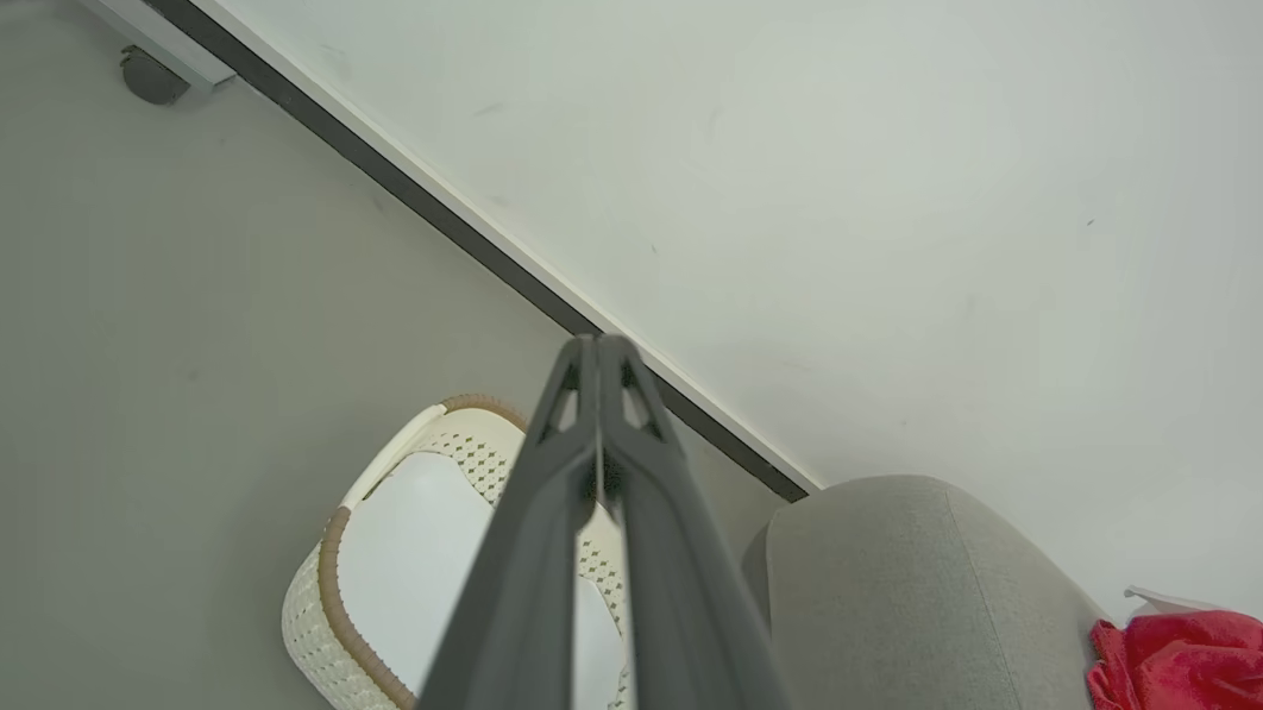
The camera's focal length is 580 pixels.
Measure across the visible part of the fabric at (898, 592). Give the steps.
Physical span ≈ 32.5 cm
Edges: (768, 592), (1082, 592)
Apparent span = 1082 - 768 = 314 px
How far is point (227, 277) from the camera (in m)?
0.572
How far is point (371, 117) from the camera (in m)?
0.745
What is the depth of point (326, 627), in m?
0.338
